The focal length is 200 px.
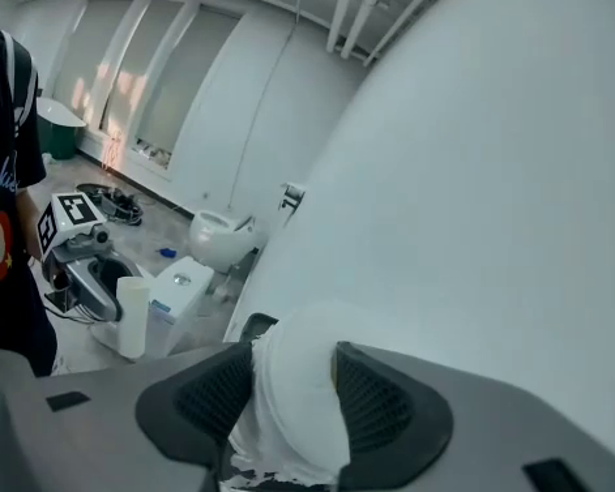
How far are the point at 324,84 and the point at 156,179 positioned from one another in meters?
2.093

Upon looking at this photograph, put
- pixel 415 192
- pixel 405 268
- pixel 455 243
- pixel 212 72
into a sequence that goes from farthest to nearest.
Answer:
pixel 212 72 → pixel 415 192 → pixel 405 268 → pixel 455 243

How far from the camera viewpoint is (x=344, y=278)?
0.279 meters

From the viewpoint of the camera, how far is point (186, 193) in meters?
1.909

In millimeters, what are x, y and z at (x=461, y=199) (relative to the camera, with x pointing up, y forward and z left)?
(41, 149, -136)

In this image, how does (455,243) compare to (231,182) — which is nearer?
(455,243)

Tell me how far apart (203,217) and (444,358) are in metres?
1.774

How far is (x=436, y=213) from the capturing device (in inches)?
6.76

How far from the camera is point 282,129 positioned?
1.712 m

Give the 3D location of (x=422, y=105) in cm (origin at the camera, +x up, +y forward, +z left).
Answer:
(25.2, 28.5, -21.1)

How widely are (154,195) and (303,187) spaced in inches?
76.33

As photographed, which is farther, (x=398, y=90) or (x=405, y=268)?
(x=398, y=90)

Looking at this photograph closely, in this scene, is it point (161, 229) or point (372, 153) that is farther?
point (161, 229)

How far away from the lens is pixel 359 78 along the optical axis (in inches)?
60.56

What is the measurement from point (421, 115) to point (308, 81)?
1866 millimetres

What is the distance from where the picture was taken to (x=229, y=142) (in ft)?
5.718

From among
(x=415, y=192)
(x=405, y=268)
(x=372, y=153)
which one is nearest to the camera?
(x=405, y=268)

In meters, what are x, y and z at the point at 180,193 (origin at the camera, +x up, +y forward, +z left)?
(0.584, 1.910, 1.406)

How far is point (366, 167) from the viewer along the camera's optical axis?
413 mm

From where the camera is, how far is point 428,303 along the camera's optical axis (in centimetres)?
13.8

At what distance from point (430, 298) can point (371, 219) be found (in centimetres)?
16.8

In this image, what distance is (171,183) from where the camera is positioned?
1868 mm

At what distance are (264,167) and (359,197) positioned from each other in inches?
66.50
